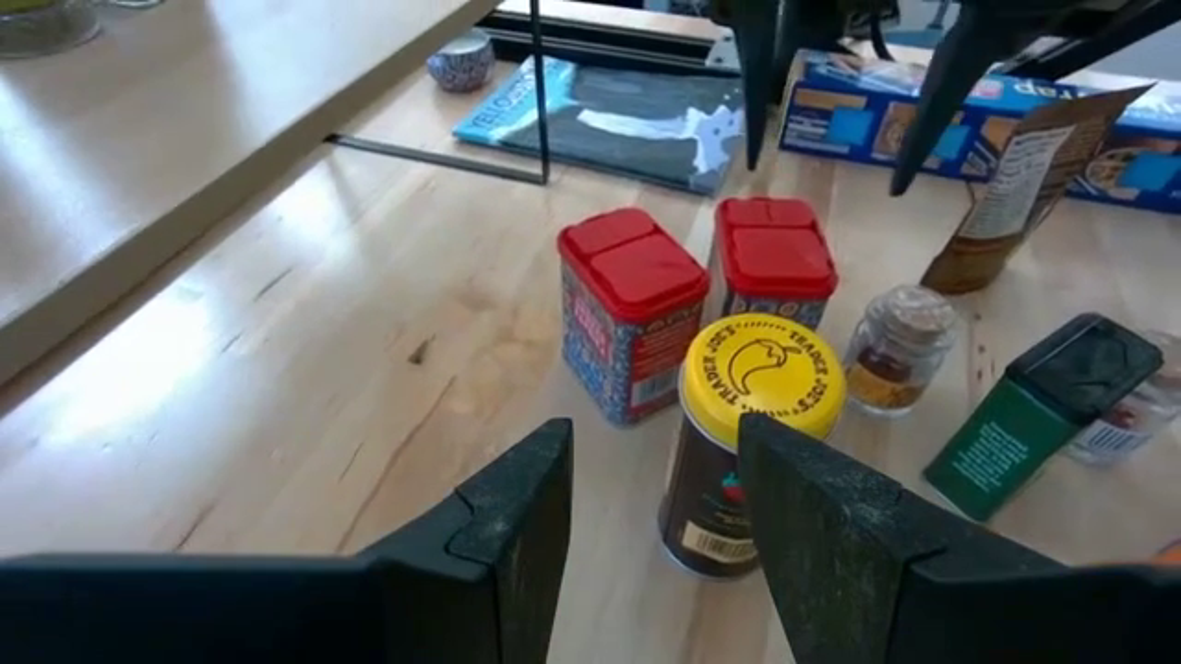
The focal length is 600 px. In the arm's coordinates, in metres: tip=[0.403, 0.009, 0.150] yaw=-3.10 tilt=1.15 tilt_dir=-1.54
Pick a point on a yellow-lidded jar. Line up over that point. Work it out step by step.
Yellow-lidded jar: pixel (757, 367)
Where the gripper would land: below the image
Offset right in the image ≈ 0.039 m
Offset up in the image ≈ 0.058 m
Image right, in the arm's axes = (cos(yaw), sin(yaw)) = (cos(-3.10), sin(-3.10)) = (-0.999, -0.042)
Image up, in the arm's axes = (-sin(yaw), cos(yaw)) = (0.042, -0.999)
Move = offset right × image right + offset up × image up = 0.039 × (-0.999, -0.042) + 0.058 × (0.042, -0.999) = (-0.037, -0.060) m
Target = tip + move = (0.403, 0.009) + (-0.037, -0.060) = (0.366, -0.051) m
Length of the move = √((-0.037)² + (-0.060)²) = 0.070 m
Lined up already (within 0.02 m)? 0.070 ≥ 0.02, so no
